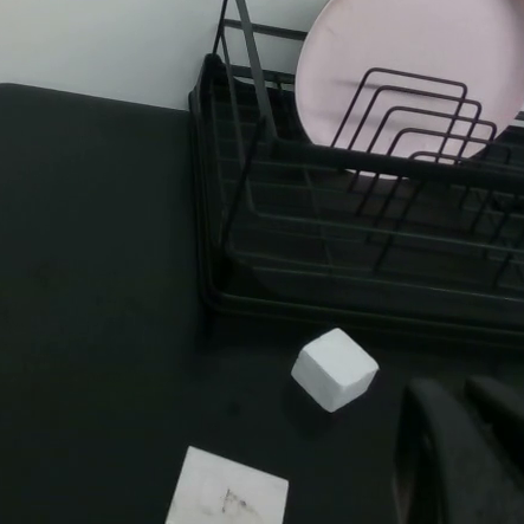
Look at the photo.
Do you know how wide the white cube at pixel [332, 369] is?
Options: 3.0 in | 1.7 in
1.7 in
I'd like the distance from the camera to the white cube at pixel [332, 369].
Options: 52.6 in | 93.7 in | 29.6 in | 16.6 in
16.6 in
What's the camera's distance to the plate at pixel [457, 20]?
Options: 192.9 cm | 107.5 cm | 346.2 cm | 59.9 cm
59.9 cm
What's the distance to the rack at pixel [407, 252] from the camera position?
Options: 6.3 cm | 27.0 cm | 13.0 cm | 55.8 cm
55.8 cm
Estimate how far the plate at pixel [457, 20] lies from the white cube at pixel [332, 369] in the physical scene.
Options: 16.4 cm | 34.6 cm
34.6 cm
